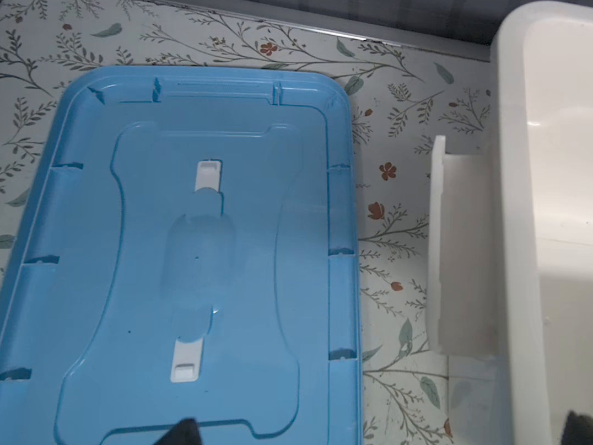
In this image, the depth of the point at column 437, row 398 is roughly 26.0 centimetres.
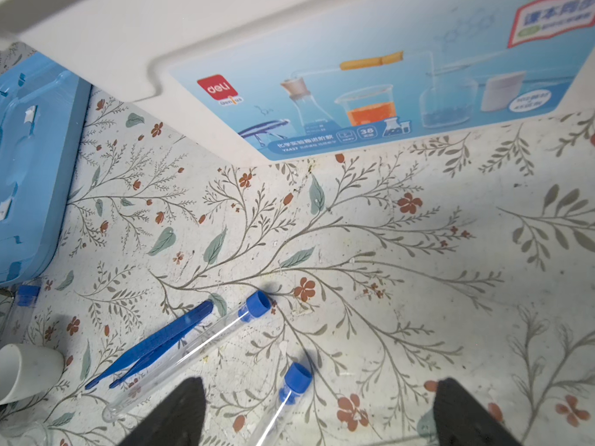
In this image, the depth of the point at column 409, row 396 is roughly 16.0 centimetres.
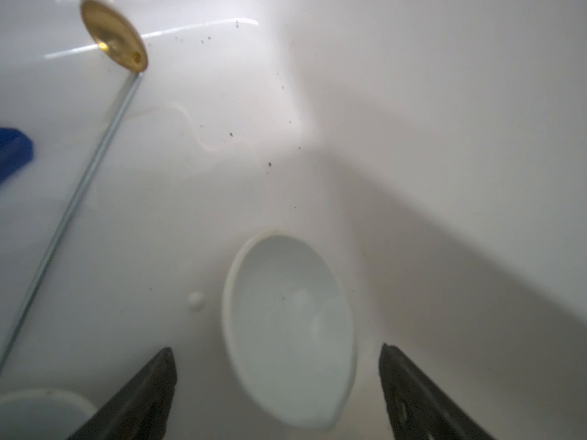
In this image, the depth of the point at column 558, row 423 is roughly 9.5 centimetres.
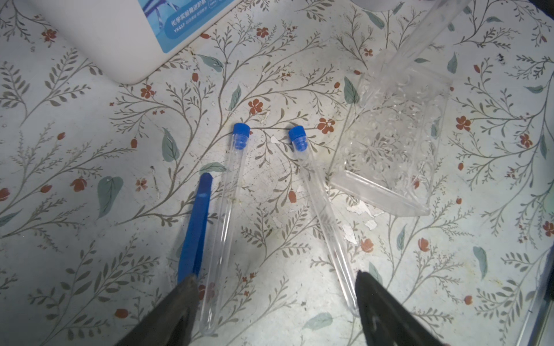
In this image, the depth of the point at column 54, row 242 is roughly 15.3 centimetres.
